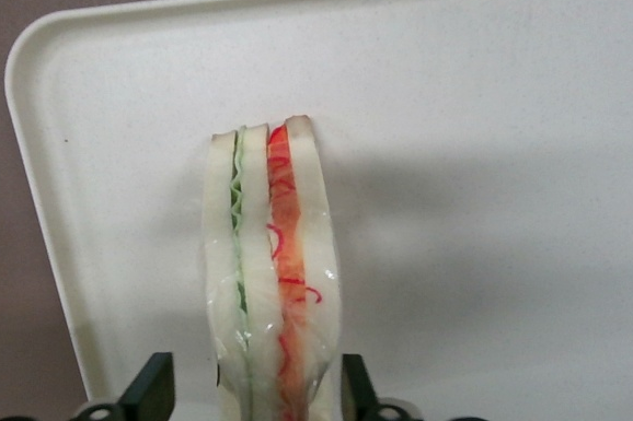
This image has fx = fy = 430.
Q1. If the gripper were to line up with the tray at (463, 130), would it shift left or right?
A1. The lateral correction needed for the tray is to the right.

Q2. What's the distance to the tray from the camera position (centimetres)?
A2. The distance from the camera to the tray comes out to 19.8cm.

Q3. Distance of the sandwich from the lens (centimetres)?
A3. As far as I can tell, the sandwich is 15.3cm from the camera.

Q4. Where is the sandwich vertically relative to where my hand is pointing, in the wrist camera image (centimetres)?
A4. In the end effector frame, the vertical misalignment between the approach axis and the sandwich is 3.6cm up.

Q5. How far do I need to slide sideways to line up with the sandwich (centimetres)?
A5. Laterally, the sandwich lies away from the gripper tips by 0.5cm right.

